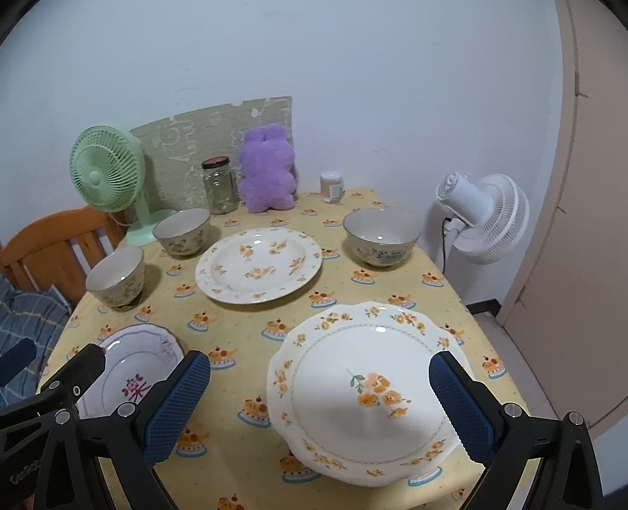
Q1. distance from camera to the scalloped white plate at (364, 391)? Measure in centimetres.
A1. 24.7 cm

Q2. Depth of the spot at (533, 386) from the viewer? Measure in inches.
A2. 31.9 in

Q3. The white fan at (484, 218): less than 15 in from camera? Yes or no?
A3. No

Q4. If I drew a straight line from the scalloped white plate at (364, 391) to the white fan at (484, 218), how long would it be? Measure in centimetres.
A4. 61.7 cm

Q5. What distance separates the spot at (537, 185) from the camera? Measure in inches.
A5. 32.2 in

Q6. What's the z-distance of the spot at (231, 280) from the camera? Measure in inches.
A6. 16.2 in

